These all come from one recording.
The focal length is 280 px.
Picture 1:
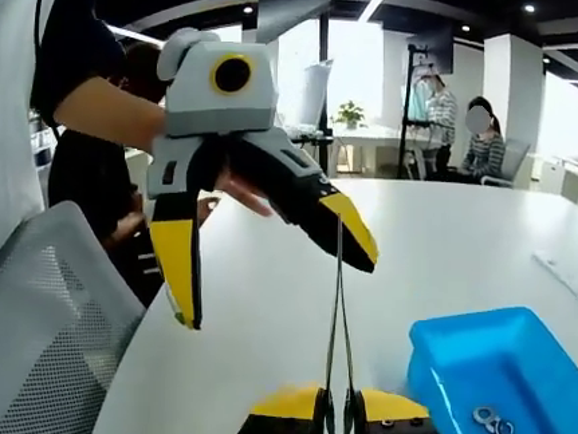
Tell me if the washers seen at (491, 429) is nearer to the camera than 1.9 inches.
no
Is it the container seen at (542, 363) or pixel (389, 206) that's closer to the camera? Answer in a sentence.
The container seen at (542, 363) sits closer.
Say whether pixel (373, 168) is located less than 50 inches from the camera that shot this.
no
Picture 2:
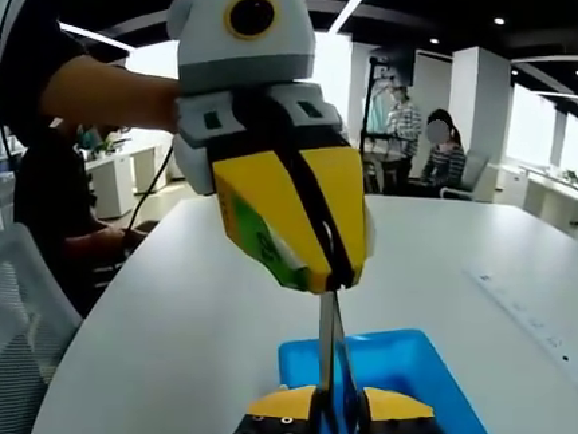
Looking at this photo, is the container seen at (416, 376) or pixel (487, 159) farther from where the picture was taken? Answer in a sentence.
It's pixel (487, 159).
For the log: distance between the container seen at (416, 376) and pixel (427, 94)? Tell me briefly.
About 188.5 inches, straight-line.
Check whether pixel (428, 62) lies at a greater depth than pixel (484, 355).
yes
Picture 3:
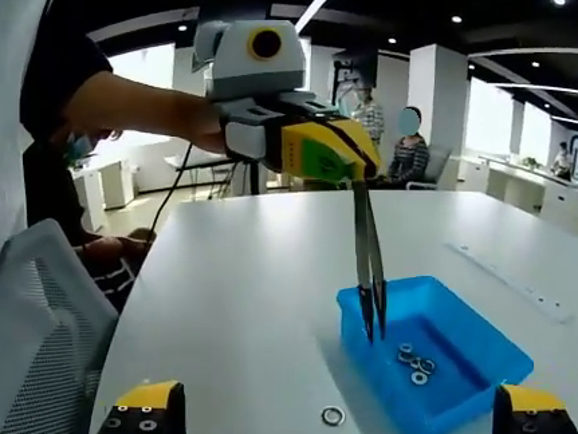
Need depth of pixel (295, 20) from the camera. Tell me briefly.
About 137.1 inches.
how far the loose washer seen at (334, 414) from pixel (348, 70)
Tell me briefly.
About 84.0 inches, straight-line.
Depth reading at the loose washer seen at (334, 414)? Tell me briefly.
7.2 inches.
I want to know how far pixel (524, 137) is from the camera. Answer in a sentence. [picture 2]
Its depth is about 146.5 inches.
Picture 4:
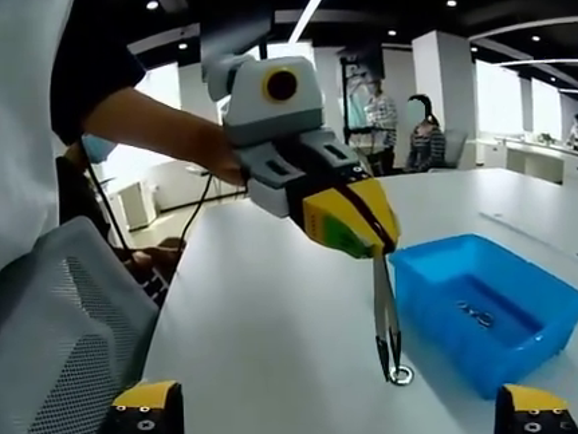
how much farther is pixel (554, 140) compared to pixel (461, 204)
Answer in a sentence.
The gap is 112.8 inches.
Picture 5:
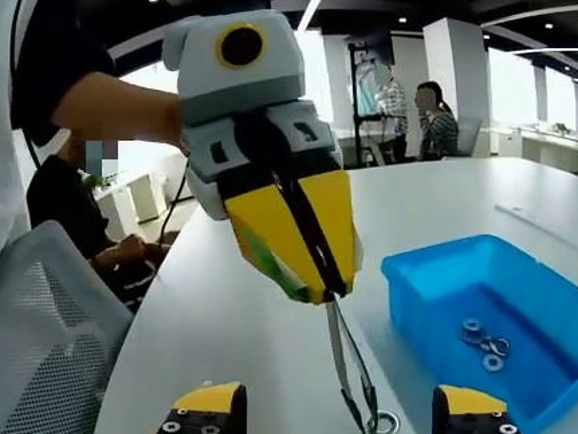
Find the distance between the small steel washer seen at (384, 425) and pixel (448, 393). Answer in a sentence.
I'd say 2.9 inches.
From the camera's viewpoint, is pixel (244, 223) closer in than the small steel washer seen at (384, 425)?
yes
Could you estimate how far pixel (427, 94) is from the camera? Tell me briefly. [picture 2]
Close to 154.5 inches.
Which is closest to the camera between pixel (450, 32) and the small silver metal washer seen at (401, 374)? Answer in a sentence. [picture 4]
The small silver metal washer seen at (401, 374) is closer to the camera.
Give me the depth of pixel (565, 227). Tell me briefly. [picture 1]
Somewhere near 17.5 inches.
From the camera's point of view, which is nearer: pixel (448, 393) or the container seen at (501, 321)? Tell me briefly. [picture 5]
Going with pixel (448, 393).
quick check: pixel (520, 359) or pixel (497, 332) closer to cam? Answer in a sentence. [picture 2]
Pixel (520, 359) is closer.
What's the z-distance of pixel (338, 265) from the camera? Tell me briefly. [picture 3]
Depth: 16.7 inches.
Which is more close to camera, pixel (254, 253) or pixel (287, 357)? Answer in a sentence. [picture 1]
The closer one is pixel (287, 357).
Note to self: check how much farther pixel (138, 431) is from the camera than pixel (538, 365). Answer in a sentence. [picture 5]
The gap is 0.9 inches.
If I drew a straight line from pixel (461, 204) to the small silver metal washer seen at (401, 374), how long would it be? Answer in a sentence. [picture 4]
The distance is about 19.4 inches.
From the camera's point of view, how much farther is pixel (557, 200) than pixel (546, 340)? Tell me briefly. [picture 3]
Estimated 55.9 inches.
